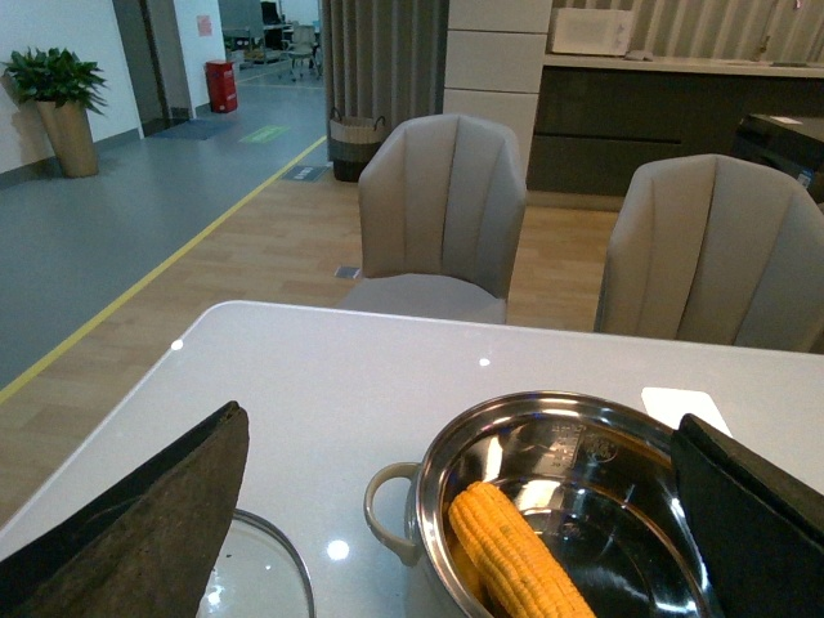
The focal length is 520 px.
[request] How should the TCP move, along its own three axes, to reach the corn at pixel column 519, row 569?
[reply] The gripper should go 63 millimeters right, 246 millimeters down and 133 millimeters forward.
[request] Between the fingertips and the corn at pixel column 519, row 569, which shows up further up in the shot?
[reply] The fingertips are further up in the shot.
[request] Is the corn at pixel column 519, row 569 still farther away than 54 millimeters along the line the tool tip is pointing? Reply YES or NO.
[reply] YES.
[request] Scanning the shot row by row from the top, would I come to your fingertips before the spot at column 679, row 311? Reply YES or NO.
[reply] NO.
